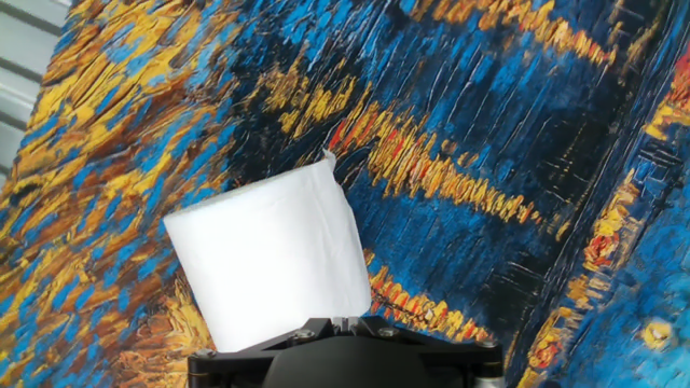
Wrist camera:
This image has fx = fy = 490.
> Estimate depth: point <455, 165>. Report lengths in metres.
0.400 metres
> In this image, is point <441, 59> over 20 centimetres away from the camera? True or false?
true
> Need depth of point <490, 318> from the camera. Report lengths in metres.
0.420 metres
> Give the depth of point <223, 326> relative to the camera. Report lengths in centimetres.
31.5 centimetres
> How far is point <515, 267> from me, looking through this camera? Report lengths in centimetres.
41.5 centimetres
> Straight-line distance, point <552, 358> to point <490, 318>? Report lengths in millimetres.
68 millimetres
